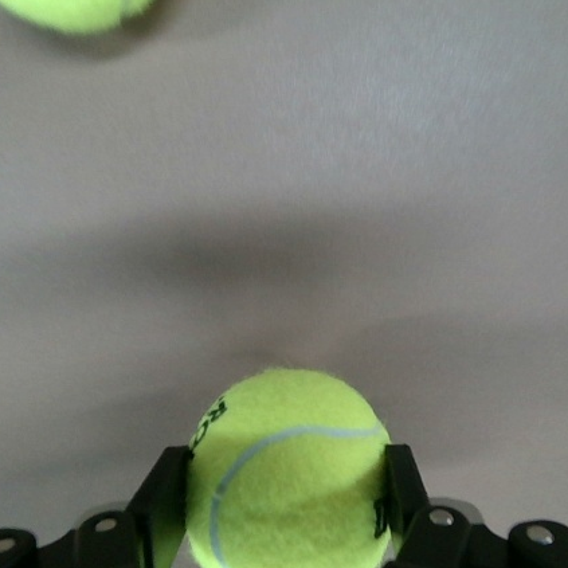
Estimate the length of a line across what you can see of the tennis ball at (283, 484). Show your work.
Actual span: about 5.4 cm
Edge pixels: (187, 484), (383, 484)
Apparent span = 383 - 187 = 196 px
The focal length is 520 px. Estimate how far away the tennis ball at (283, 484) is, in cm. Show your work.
Distance from the camera = focal length * actual span / apparent span = 520 * 5.4 / 196 = 14.3 cm
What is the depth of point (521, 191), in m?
0.199
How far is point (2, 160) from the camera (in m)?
0.195
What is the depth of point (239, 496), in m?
0.133
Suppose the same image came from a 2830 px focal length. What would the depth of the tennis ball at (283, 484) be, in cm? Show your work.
Distance from the camera = focal length * actual span / apparent span = 2830 * 5.4 / 196 = 78.0 cm
